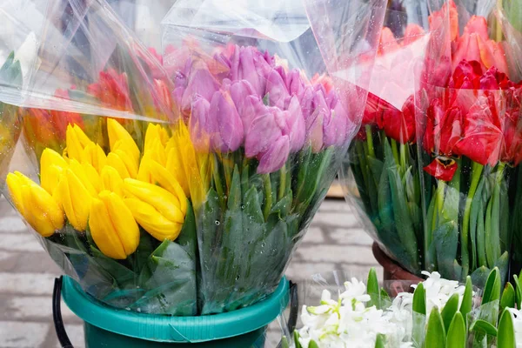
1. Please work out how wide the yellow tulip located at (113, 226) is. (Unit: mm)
53 millimeters
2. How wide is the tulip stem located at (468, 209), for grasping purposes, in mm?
9 millimeters
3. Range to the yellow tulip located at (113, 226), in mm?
1247 millimeters
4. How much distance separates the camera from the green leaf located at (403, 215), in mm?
1466 millimeters
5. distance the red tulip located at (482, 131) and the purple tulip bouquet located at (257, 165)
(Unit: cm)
30.1 centimeters
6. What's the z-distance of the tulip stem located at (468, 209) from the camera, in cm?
140.1 centimeters
